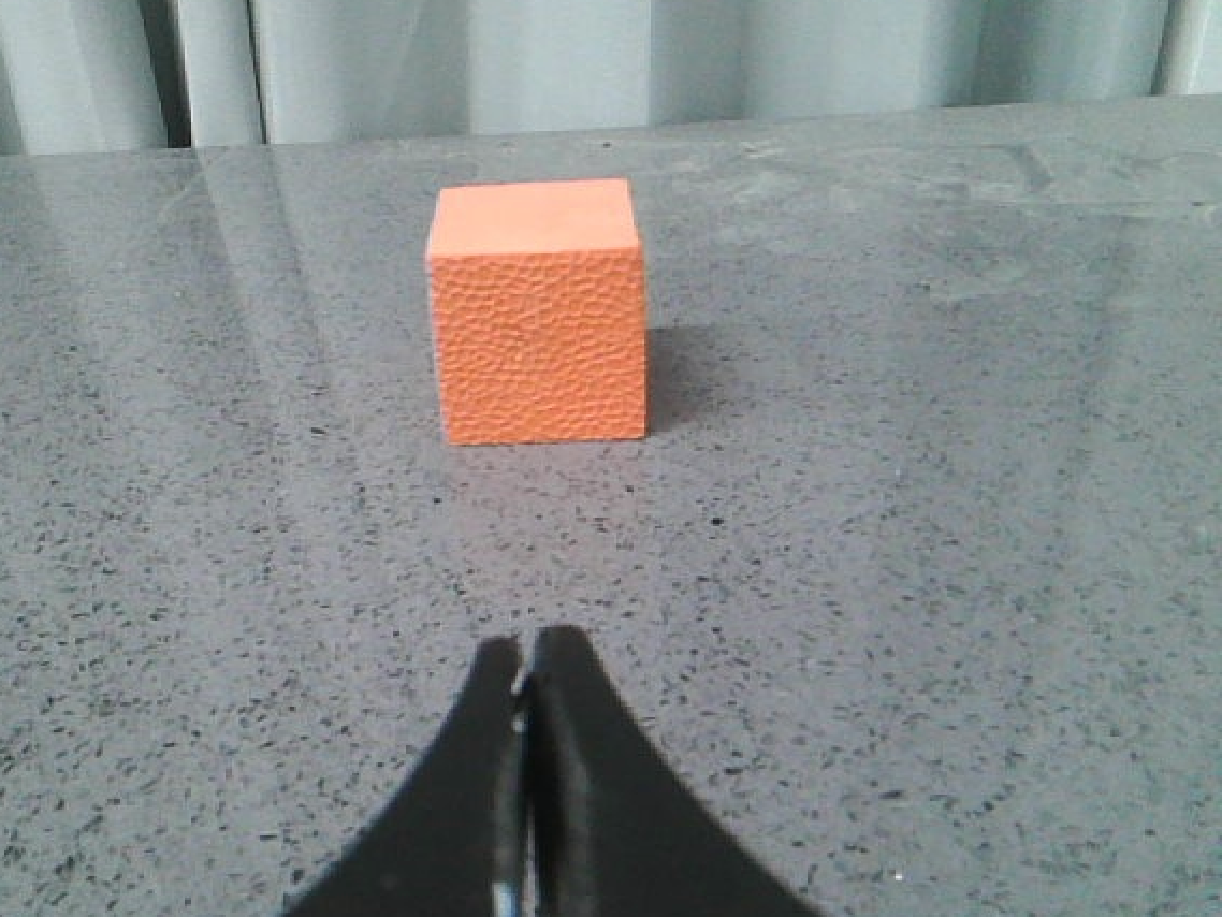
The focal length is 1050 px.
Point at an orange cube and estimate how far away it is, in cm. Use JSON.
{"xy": [537, 336], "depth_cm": 29.3}
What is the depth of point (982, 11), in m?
0.623
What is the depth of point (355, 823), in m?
0.194
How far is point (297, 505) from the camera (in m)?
0.288
